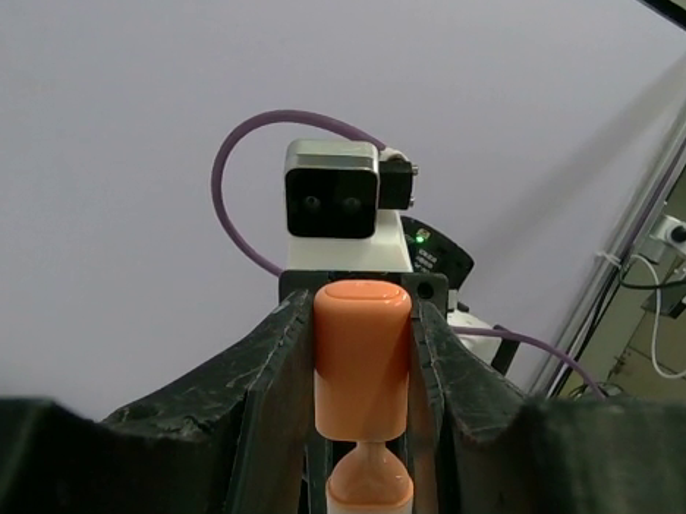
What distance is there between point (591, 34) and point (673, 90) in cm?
14.0

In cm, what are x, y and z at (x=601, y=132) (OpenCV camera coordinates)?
(35.2, -17.0, 75.5)

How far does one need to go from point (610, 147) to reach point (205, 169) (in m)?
0.542

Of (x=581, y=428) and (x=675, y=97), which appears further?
(x=675, y=97)

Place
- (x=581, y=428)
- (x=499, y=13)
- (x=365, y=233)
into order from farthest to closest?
(x=499, y=13)
(x=365, y=233)
(x=581, y=428)

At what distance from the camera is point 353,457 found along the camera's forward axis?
0.151 meters

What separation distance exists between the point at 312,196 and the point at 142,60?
572 millimetres

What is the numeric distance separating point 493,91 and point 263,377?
72.5 cm

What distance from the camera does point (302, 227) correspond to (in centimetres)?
27.1

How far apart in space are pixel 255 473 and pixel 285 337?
3.7 centimetres

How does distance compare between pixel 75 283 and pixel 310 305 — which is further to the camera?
pixel 75 283

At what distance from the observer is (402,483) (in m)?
0.152

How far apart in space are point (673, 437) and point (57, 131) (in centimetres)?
82.4

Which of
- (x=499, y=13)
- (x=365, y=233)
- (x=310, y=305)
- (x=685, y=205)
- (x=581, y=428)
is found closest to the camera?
(x=581, y=428)

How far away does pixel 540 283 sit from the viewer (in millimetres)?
786

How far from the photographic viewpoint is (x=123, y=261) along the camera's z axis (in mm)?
771

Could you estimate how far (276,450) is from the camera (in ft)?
0.308

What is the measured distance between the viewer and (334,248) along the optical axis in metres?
0.273

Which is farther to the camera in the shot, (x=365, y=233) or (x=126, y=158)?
(x=126, y=158)

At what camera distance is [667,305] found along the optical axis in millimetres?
652

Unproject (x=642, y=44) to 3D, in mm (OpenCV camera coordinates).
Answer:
(403, -286, 739)

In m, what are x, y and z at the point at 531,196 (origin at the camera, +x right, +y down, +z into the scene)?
(0.257, -0.082, 0.767)

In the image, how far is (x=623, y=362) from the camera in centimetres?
354.3
